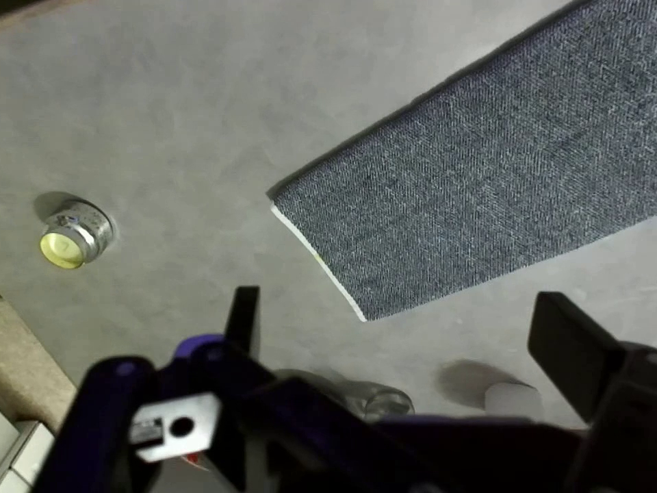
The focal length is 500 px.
more distant: the spot at (265, 433) or the spot at (113, 78): spot at (113, 78)
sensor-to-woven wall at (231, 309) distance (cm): not in the image
farther from lens, the spot at (276, 22) or the spot at (41, 407): spot at (41, 407)
